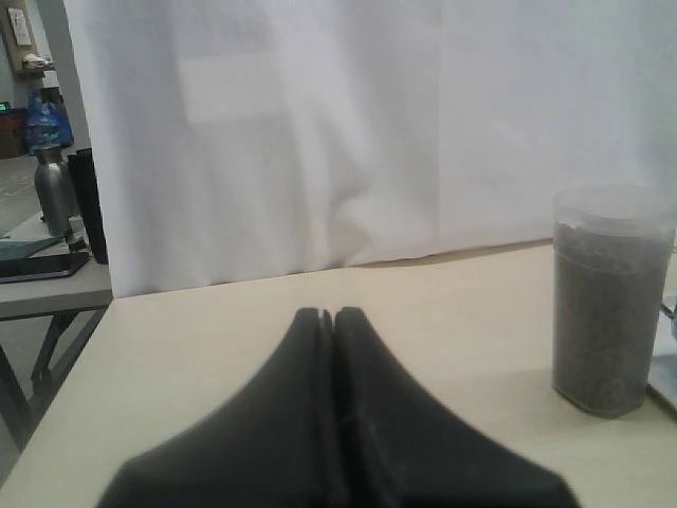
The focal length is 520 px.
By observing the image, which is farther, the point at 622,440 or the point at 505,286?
the point at 505,286

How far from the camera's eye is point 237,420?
2.69 inches

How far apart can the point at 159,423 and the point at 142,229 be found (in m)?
0.292

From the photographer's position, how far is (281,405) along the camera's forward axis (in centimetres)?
7.4

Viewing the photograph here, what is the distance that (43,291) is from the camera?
0.840 meters

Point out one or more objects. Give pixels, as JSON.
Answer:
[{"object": "clear container", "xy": [610, 301]}]

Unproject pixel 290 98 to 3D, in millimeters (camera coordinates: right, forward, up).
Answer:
(-57, 644, 162)

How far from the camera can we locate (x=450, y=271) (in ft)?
2.308

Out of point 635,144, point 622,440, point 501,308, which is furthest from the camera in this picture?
point 635,144

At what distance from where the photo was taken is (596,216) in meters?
0.385

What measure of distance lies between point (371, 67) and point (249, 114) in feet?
0.533

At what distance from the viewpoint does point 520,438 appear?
0.422m

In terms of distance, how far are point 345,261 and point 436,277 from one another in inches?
5.16

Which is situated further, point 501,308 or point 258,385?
point 501,308

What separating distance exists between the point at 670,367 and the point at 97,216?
2.661ft

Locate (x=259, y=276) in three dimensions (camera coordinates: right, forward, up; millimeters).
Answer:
(-109, 737, -66)

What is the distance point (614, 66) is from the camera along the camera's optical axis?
686mm

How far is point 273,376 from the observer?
8.3 cm
